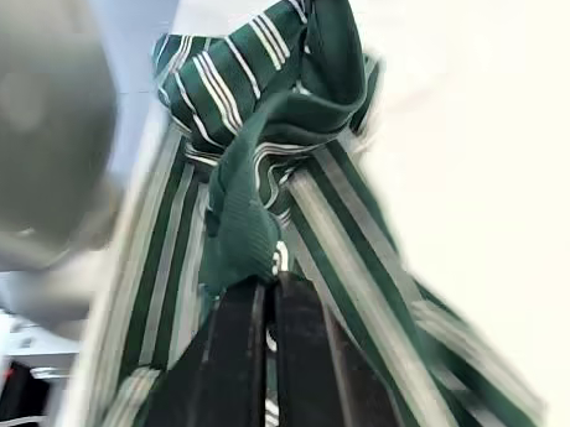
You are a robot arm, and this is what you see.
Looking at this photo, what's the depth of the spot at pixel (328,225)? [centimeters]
20.7cm.
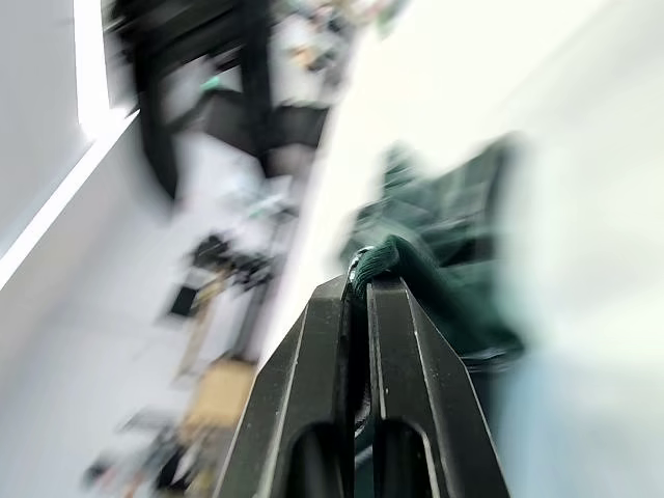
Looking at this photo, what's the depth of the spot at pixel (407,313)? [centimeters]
6.8cm.
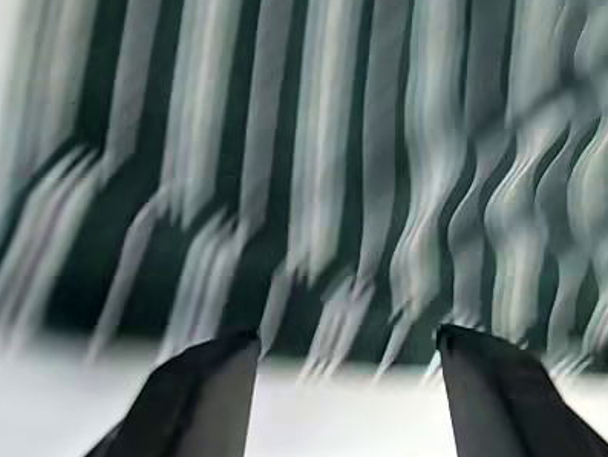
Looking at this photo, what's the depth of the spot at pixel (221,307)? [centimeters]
13.0cm.
